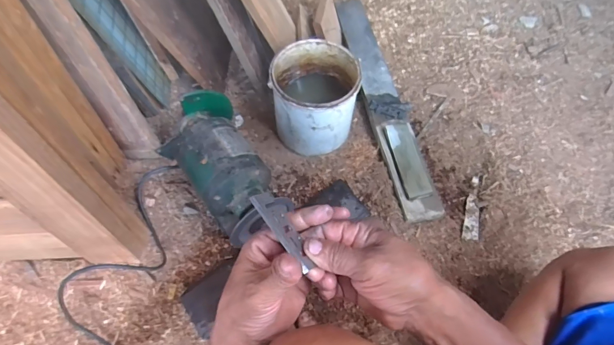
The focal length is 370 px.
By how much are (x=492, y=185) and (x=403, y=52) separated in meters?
0.431

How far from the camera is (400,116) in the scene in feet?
2.793

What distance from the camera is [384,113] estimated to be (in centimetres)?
85.8

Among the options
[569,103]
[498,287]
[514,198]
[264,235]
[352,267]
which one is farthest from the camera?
[569,103]

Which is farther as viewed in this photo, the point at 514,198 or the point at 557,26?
the point at 557,26

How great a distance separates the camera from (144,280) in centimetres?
72.3

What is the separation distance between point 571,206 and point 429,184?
0.291 metres

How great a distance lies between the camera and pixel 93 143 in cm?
73.9

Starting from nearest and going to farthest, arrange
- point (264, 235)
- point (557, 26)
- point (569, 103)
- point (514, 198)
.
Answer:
point (264, 235) < point (514, 198) < point (569, 103) < point (557, 26)

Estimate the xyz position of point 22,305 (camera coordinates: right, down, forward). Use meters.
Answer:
(-0.543, 0.255, 0.713)

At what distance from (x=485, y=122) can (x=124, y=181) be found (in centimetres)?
83.5

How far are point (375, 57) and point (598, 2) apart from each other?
0.702 metres

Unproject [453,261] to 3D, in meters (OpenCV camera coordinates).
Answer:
(0.279, 0.170, 0.711)

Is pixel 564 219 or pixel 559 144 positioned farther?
pixel 559 144

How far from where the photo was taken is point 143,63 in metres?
0.867

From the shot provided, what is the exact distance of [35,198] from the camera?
55.5 centimetres

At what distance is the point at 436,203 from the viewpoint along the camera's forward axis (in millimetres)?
746

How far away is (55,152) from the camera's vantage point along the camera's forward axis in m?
0.523

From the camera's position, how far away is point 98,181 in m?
0.608

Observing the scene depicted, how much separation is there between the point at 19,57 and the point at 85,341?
49.8 centimetres

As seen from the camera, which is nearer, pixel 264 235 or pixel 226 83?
pixel 264 235

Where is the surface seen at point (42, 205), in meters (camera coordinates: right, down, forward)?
(-0.403, 0.050, 0.568)

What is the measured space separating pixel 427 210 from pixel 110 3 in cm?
77.5
